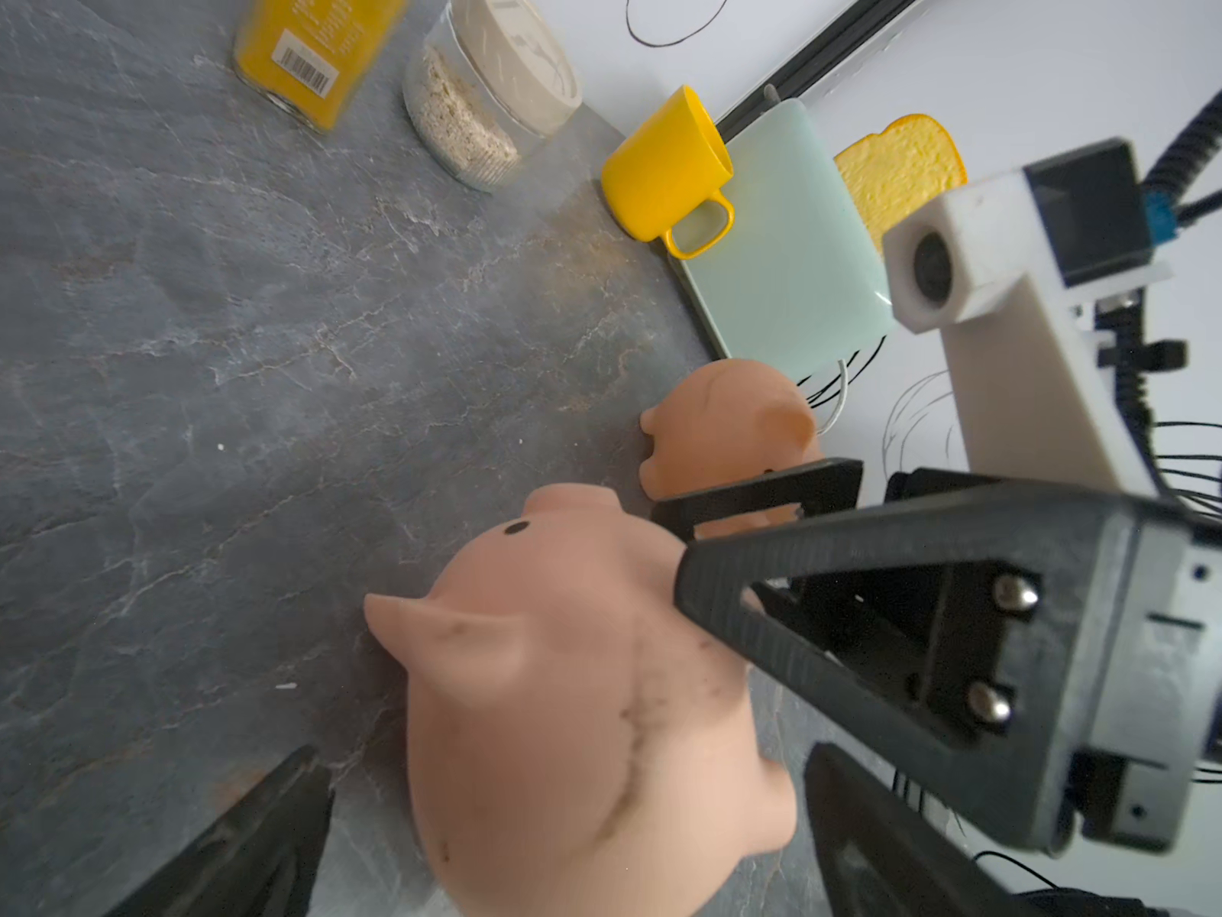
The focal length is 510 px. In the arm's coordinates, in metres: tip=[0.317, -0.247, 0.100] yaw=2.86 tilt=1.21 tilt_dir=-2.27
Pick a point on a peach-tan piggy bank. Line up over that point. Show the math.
Peach-tan piggy bank: pixel (716, 428)
Going straight down, the gripper lands at: (326, 774)
Gap right in the picture ≈ 0.160 m
Gap up in the picture ≈ 0.168 m
Picture right, in the arm's axes = (cos(yaw), sin(yaw)) = (cos(2.86), sin(2.86)) = (-0.961, 0.278)
Picture up, in the arm's axes = (-sin(yaw), cos(yaw)) = (-0.278, -0.961)
Move = gap right × picture right + gap up × picture up = 0.160 × (-0.961, 0.278) + 0.168 × (-0.278, -0.961) = (-0.200, -0.117) m
Target = tip + move = (0.317, -0.247) + (-0.200, -0.117) = (0.117, -0.364) m
Distance to move = √((-0.200)² + (-0.117)²) = 0.232 m
Lined up already (within 0.02 m)? 0.232 ≥ 0.02, so no
